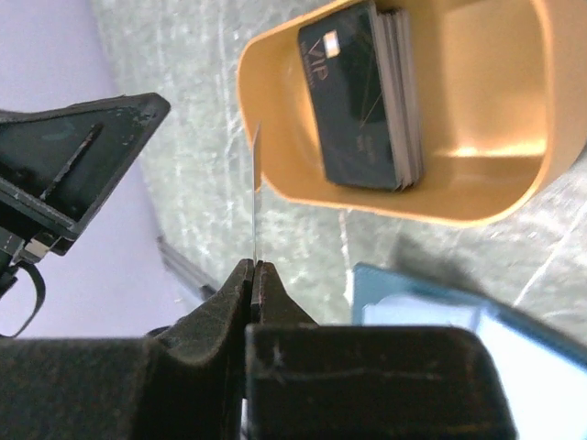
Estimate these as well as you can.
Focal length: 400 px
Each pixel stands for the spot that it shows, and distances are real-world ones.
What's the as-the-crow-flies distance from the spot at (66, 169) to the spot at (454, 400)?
Looks like 21.5 centimeters.
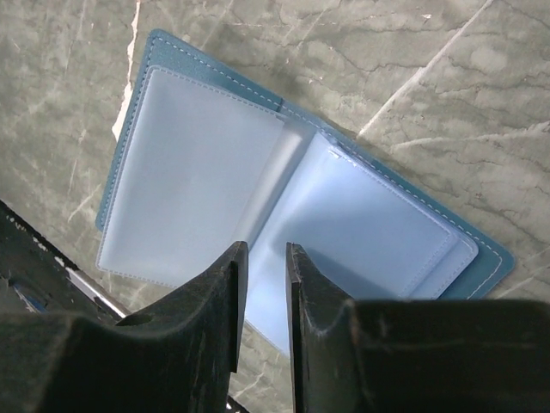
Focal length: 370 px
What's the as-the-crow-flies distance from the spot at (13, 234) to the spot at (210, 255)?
Looks like 22.6 centimeters.
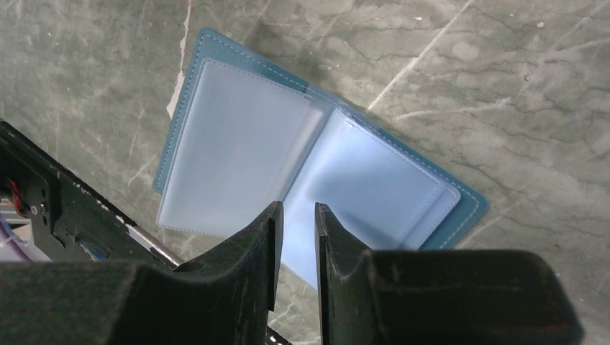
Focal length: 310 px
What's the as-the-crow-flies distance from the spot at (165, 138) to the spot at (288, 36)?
Looks like 12.0 centimeters.
